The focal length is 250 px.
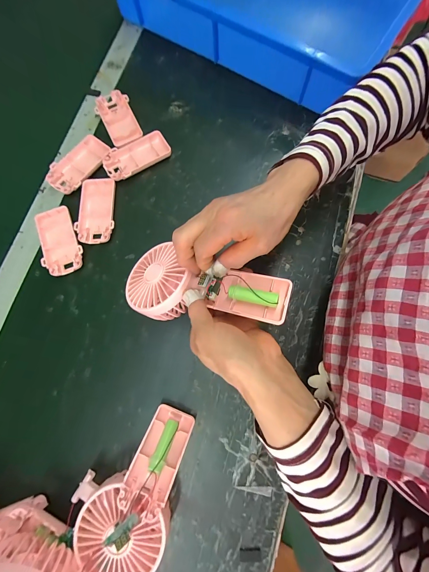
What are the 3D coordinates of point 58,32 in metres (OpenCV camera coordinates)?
(-0.326, -0.529, 0.518)

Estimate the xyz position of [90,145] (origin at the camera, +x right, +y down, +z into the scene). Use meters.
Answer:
(-0.184, -0.208, 0.367)

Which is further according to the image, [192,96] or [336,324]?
[192,96]

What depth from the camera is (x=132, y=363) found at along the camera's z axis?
1.031 ft

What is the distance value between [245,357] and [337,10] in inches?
25.59

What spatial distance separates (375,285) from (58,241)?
1.226 ft

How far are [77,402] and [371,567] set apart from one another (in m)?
0.319

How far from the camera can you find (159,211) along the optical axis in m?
0.354

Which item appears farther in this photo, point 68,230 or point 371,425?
point 68,230

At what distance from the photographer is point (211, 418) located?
11.70 inches

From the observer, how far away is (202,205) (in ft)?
1.164

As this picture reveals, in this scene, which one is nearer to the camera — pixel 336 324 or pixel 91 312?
pixel 336 324

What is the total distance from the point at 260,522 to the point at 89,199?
451 millimetres

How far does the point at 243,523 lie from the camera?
0.272 metres

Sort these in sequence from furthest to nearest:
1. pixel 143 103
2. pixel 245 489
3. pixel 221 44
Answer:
pixel 143 103 > pixel 221 44 > pixel 245 489

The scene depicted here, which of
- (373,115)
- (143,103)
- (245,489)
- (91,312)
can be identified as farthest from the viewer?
(143,103)

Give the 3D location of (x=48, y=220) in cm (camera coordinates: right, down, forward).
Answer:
(-23.1, -9.1, 34.5)

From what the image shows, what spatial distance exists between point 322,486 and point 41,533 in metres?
0.279

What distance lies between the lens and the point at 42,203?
360 millimetres

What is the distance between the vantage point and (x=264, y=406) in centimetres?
19.8

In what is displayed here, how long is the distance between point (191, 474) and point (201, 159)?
0.416 m

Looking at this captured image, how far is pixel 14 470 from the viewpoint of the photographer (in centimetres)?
29.3

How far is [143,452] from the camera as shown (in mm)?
259
